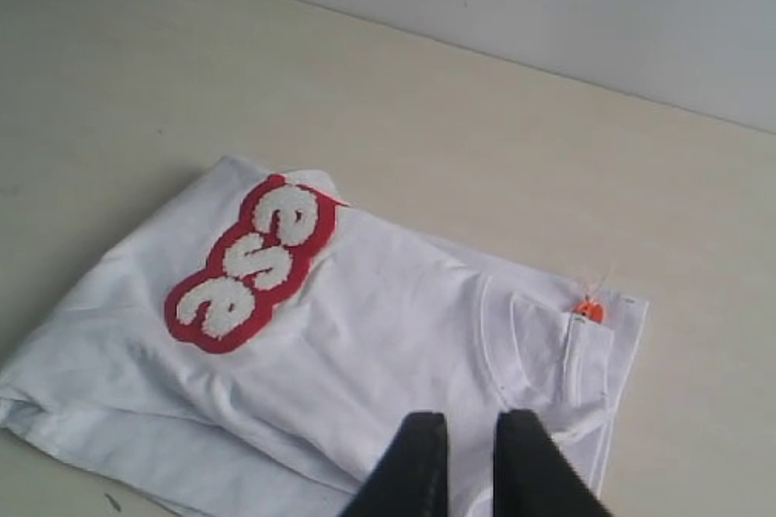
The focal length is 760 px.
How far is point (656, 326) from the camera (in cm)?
48.2
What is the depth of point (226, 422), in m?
0.40
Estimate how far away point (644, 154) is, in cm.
60.2
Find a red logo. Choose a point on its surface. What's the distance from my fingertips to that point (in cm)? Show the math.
Where the fingertips would meet: pixel (475, 470), depth ≈ 12.0 cm
Red logo: pixel (258, 263), depth ≈ 47.4 cm
Ahead = object depth - fingertip depth = 47.4 - 12.0 = 35.4 cm
Right of the fingertips ≈ -13.1 cm
Down from the fingertips ≈ -3.0 cm
Distance = √(ahead² + right² + down²) = √(35.4² + (-13.1)² + (-3.0)²) = 37.9 cm
